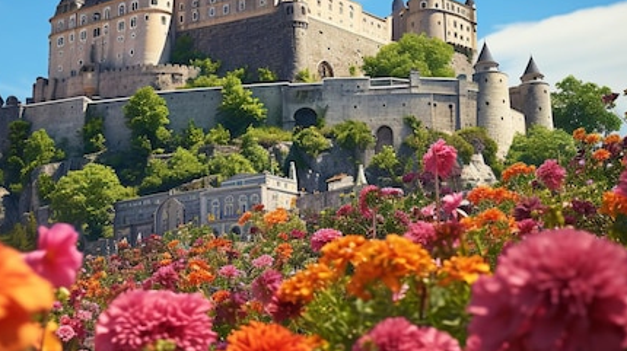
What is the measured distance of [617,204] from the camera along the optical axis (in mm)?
4771

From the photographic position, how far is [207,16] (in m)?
62.0

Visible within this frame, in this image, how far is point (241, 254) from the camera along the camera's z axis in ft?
34.0

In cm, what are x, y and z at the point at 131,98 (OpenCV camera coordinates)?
(-1070, -456, 5434)

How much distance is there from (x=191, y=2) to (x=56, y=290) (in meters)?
62.1

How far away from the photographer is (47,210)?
51109mm

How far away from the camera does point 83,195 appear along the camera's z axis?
158ft

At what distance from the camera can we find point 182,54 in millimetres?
61704

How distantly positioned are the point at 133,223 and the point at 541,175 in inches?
1624

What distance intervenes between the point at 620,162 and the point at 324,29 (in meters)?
52.8

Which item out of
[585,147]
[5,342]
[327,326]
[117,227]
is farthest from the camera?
[117,227]

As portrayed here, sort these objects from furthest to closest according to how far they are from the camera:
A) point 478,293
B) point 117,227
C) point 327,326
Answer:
point 117,227, point 327,326, point 478,293

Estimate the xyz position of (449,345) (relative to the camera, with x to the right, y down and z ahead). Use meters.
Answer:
(0.39, 0.49, 2.68)

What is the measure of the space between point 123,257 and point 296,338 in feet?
32.4

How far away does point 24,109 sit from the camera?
5849cm

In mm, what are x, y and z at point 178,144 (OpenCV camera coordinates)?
(-7841, -1784, 53693)

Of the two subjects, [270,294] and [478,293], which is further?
[270,294]

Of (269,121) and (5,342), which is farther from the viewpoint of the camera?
(269,121)

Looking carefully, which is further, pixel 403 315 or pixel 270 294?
pixel 270 294

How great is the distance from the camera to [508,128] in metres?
55.2

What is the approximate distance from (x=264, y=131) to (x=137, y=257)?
4074cm

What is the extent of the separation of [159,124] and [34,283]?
52601 millimetres

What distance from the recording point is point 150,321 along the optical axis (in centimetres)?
276
